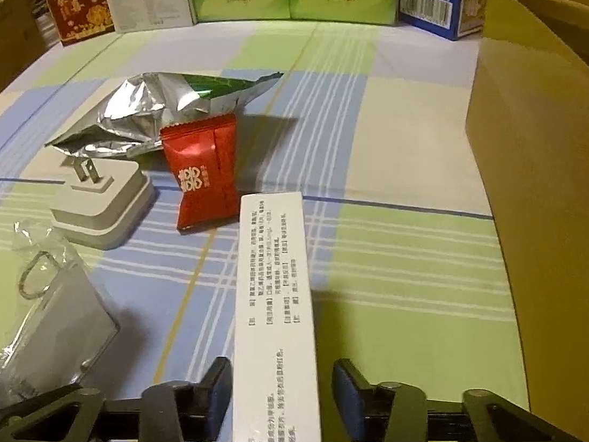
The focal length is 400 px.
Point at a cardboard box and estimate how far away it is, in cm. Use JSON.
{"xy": [277, 410], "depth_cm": 9.4}
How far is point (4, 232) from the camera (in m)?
0.271
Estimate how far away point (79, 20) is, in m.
0.470
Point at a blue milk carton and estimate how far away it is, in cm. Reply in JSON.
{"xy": [449, 0], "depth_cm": 35.9}
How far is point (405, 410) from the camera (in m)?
0.082
